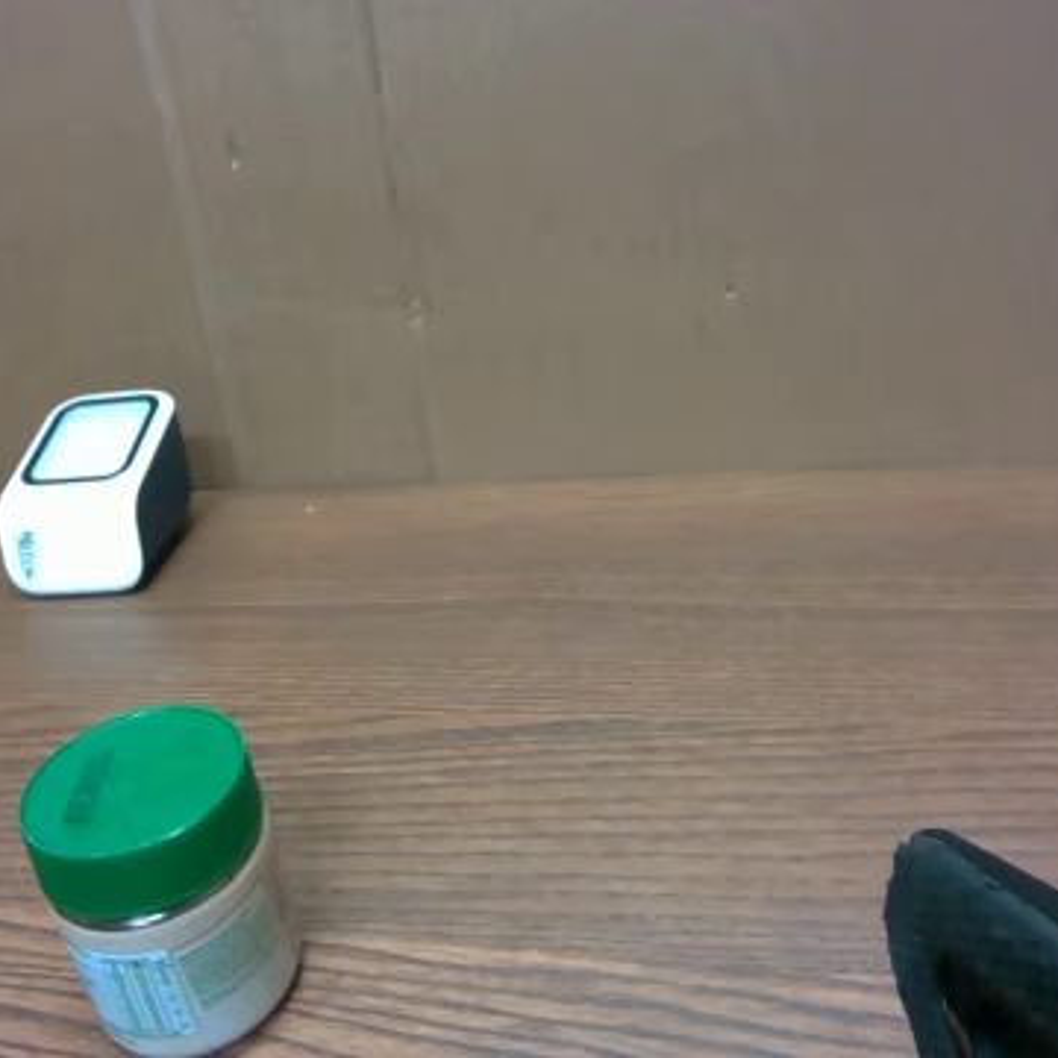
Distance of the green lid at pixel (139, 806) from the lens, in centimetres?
Around 26.3 cm
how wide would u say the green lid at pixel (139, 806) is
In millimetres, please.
Around 62 mm
